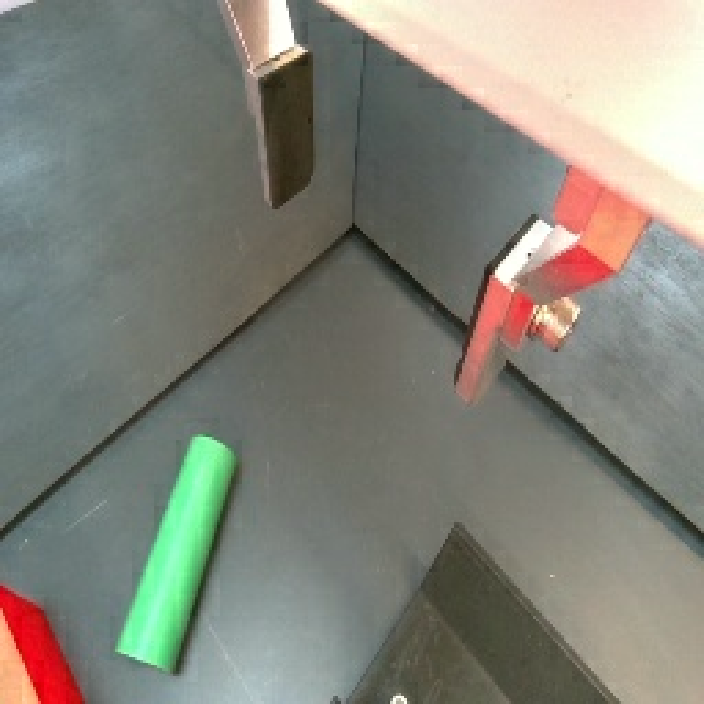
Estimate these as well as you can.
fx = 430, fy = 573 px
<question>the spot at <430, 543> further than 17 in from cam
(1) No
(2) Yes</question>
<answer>(1)</answer>
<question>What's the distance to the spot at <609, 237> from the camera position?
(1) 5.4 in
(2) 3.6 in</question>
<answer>(2)</answer>
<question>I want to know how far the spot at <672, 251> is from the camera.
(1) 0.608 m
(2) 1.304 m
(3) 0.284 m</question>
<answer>(3)</answer>
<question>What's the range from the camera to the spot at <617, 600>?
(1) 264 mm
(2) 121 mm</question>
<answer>(1)</answer>
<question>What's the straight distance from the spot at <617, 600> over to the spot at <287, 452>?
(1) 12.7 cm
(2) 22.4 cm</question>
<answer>(2)</answer>
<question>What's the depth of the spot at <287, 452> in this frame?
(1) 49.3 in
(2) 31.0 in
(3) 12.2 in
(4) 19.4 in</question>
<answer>(3)</answer>
